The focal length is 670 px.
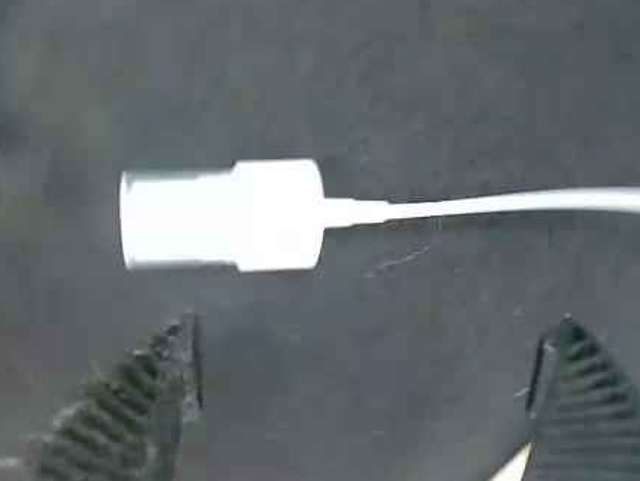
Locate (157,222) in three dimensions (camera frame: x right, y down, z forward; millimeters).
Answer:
(-38, -4, 155)

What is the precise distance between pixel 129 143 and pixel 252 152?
28mm

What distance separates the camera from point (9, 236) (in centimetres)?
14.7

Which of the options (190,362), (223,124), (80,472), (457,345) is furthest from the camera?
(457,345)

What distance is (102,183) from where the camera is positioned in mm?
147

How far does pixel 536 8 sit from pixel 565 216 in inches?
2.28

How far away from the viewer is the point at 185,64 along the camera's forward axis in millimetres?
141

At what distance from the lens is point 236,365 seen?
0.591ft

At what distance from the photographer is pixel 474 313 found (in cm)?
19.5

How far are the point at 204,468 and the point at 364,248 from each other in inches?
3.20

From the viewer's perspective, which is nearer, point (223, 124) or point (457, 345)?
point (223, 124)

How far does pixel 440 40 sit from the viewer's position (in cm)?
15.5

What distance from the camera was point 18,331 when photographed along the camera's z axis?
158 mm

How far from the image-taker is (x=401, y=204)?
0.172 metres

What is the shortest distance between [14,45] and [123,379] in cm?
7.2

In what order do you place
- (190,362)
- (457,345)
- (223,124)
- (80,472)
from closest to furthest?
(80,472) < (190,362) < (223,124) < (457,345)

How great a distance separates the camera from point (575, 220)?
19.0 centimetres

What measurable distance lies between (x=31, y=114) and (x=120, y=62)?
22mm

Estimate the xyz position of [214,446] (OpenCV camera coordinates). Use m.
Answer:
(-0.030, 0.059, 0.191)

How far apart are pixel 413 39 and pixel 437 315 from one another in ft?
0.255

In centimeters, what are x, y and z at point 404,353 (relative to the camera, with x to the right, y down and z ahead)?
(2.4, 3.2, 19.5)

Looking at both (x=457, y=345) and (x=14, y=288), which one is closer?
(x=14, y=288)
